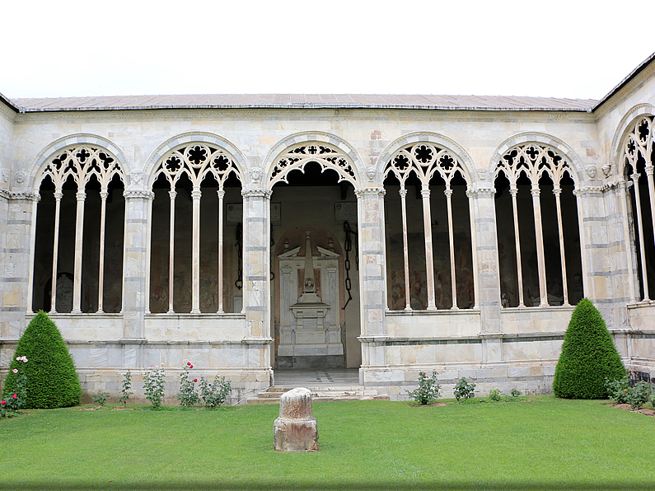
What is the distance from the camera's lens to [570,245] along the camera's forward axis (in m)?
20.5

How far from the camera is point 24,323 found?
13.6m

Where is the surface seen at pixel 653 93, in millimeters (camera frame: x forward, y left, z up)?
(12562, -7094, 3307)

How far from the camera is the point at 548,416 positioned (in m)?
10.5

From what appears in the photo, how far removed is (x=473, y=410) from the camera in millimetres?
11453

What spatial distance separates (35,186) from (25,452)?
8207 mm

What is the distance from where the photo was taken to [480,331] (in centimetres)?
1409

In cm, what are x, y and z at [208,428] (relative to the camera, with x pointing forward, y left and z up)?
(983, 206, -315)

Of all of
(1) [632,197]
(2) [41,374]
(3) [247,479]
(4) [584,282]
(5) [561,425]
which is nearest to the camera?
(3) [247,479]

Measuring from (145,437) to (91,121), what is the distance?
28.6 ft

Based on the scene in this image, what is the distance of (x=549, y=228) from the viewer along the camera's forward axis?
819 inches

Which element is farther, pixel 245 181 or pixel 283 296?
pixel 283 296

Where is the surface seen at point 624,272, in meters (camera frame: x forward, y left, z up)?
(14.04, -7.21, -0.65)

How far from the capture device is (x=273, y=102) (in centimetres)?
1572

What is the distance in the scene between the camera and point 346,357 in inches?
776

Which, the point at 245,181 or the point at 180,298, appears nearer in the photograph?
the point at 245,181

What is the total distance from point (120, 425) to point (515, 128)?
11570 millimetres

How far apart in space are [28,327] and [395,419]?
8250 millimetres

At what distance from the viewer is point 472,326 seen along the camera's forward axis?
14.1 metres

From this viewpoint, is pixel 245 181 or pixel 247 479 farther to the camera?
pixel 245 181

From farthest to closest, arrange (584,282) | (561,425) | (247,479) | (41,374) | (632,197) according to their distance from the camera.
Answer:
(632,197) → (584,282) → (41,374) → (561,425) → (247,479)

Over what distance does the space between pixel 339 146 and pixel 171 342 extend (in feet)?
20.8

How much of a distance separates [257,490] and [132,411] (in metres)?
6.96
